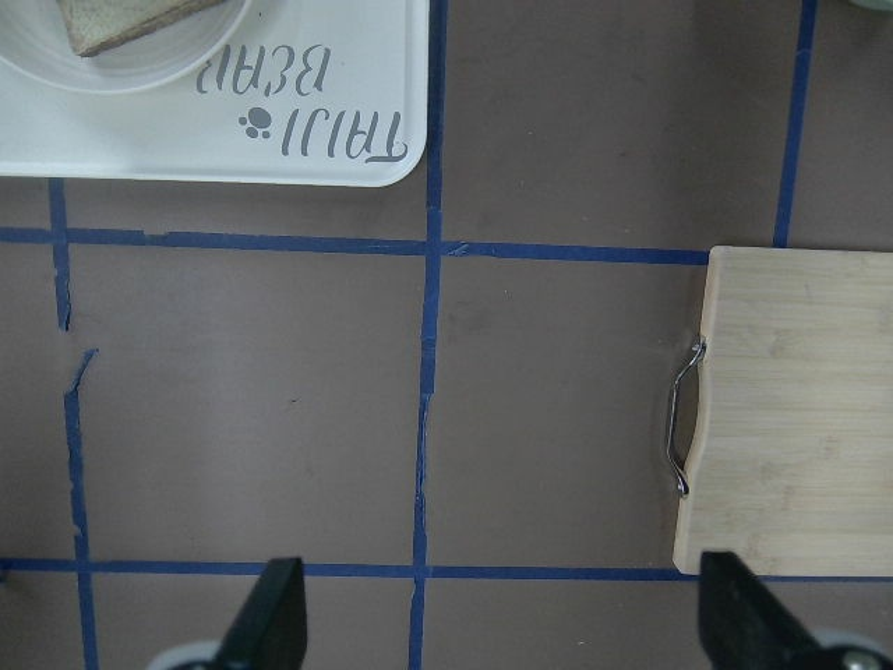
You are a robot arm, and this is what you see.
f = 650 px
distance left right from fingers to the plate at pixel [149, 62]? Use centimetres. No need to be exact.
left: 20 centimetres

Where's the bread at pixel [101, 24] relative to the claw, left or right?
left

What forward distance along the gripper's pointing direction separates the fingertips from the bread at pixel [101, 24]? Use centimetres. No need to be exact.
around 26 centimetres

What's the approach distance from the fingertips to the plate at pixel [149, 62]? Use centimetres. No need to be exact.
around 26 centimetres

